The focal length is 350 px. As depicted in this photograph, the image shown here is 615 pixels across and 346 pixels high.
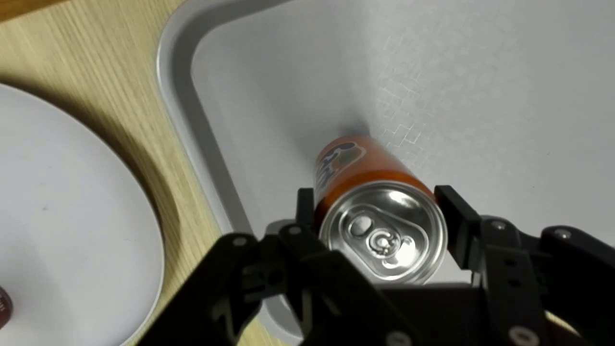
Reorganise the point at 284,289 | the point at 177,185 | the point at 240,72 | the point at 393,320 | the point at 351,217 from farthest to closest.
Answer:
the point at 177,185 → the point at 240,72 → the point at 351,217 → the point at 284,289 → the point at 393,320

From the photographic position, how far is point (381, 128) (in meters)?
0.271

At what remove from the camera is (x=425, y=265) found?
5.69 inches

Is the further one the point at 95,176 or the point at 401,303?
the point at 95,176

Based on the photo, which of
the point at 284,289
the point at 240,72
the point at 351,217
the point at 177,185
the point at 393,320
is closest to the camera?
the point at 393,320

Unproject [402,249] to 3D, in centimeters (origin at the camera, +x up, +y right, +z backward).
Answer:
(-3.1, 3.8, -14.4)

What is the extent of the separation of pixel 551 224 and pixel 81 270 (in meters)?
0.404

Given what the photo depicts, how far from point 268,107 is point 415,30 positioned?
11.9 centimetres

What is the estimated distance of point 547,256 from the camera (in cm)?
11.6

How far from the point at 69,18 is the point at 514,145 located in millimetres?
341

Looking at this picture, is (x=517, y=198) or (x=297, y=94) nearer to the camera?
(x=297, y=94)

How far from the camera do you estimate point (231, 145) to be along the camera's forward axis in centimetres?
27.5

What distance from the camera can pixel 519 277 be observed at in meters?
0.093

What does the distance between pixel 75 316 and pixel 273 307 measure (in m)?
0.181

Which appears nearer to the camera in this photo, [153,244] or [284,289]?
[284,289]

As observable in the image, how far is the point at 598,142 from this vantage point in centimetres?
27.5

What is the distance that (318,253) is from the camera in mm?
104

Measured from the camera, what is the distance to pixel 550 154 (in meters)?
0.278

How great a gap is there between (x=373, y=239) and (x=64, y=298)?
311mm

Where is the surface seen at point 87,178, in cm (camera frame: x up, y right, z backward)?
(-0.4, -17.5, -27.9)

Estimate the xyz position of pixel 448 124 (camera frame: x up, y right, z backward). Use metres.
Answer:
(0.038, 0.106, -0.270)

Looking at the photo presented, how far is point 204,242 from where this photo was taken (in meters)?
0.302

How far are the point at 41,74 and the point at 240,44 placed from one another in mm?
149
